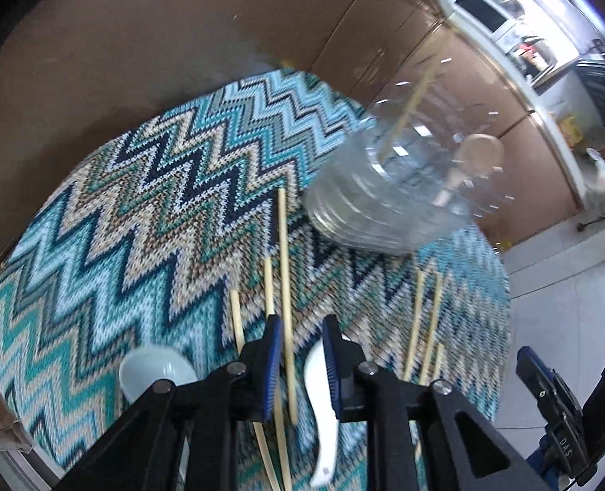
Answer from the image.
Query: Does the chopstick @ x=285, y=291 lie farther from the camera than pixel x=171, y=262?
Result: yes
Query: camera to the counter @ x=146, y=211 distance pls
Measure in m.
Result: I'd say 0.16 m.
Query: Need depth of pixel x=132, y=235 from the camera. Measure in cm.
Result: Roughly 15 cm from the viewpoint.
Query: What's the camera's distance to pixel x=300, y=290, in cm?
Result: It's about 19 cm away.
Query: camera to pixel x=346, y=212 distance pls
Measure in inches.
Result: Approximately 7 in.
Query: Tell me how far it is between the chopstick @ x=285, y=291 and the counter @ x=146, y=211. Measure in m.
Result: Close to 0.13 m.
